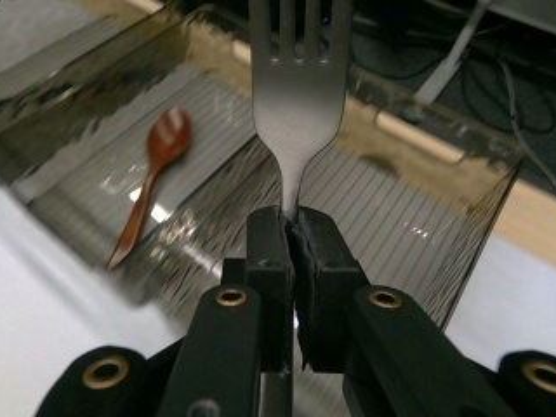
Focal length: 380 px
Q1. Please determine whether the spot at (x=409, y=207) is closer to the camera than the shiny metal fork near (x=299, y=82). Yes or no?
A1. No.

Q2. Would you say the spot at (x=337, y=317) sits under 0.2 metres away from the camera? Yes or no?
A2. Yes.

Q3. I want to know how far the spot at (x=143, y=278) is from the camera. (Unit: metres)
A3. 0.269

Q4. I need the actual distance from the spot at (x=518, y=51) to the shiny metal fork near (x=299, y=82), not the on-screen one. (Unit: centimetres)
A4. 191.9

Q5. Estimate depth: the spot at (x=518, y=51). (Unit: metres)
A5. 1.618

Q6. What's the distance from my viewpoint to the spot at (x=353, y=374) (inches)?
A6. 2.8

